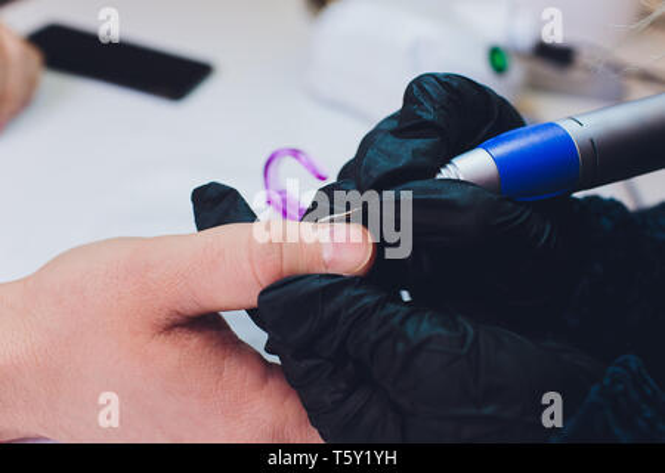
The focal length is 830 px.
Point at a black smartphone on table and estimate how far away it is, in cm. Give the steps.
Pixel: (118, 62)
Opposite edges: (28, 39), (201, 82)
Span in pixels = sqrt((201 - 28)^2 + (82 - 39)^2) = 178 px
Physical span: about 11.3 cm
Distance from the camera = focal length * physical span / span in pixels = 830 * 11.3 / 178 = 52.7 cm
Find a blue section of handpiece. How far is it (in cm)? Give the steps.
Pixel: (535, 161)
Opposite edges: (479, 147), (578, 166)
Span in pixels = sqrt((578 - 479)^2 + (166 - 147)^2) = 101 px
Physical span: about 3.7 cm
Distance from the camera = focal length * physical span / span in pixels = 830 * 3.7 / 101 = 30.4 cm
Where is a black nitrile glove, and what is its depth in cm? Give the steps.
Pixel: (413, 367)
Opposite edges: (256, 320), (578, 405)
Span in pixels = sqrt((578 - 256)^2 + (405 - 320)^2) = 333 px
Physical span: about 11.7 cm
Distance from the camera = focal length * physical span / span in pixels = 830 * 11.7 / 333 = 29.2 cm
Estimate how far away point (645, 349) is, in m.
0.339
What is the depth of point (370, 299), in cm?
29.7
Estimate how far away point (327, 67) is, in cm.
49.2
